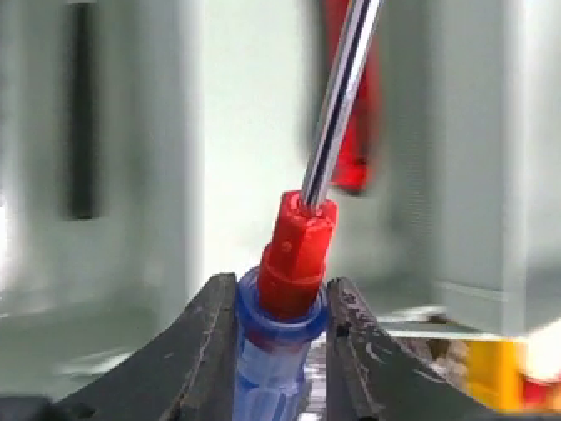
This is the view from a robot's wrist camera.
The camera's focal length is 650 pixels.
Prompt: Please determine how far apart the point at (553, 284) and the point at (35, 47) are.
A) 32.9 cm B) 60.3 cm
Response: A

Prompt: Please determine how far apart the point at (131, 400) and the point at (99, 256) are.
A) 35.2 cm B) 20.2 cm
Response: A

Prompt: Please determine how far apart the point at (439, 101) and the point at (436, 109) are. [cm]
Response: 0.6 cm

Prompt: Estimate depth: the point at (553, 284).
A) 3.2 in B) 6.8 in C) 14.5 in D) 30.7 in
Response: C

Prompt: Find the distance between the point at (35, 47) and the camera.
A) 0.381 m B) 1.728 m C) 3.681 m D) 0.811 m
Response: A

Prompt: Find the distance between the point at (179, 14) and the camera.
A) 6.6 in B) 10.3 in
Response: B

